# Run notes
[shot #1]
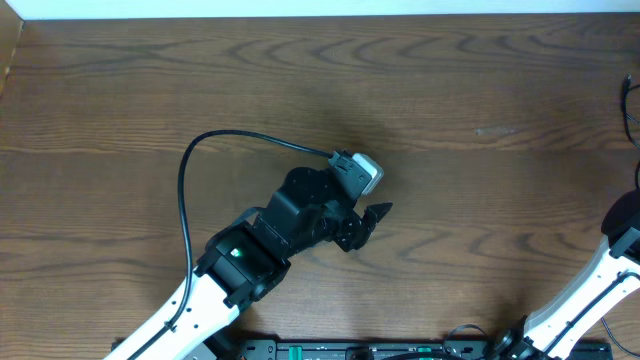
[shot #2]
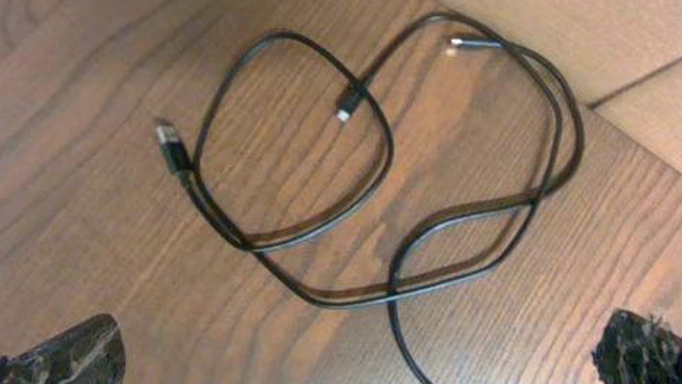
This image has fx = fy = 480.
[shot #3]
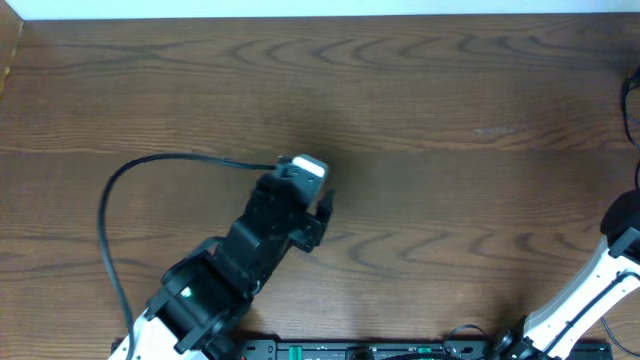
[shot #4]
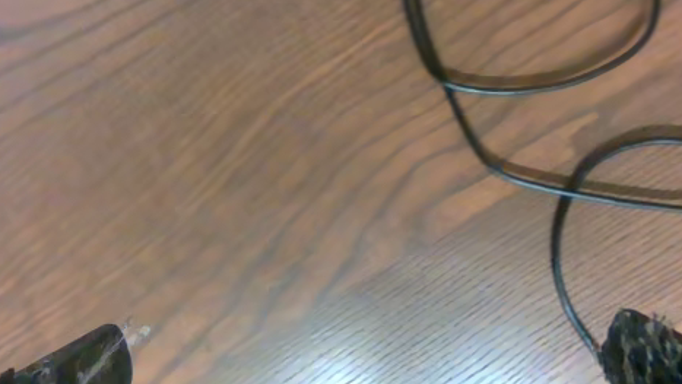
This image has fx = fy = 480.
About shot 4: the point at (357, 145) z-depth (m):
0.29
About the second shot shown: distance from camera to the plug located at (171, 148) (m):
0.32
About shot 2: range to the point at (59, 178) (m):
0.32
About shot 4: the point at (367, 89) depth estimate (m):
0.28
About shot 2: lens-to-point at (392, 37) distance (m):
0.34
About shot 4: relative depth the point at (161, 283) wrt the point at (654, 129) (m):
0.05
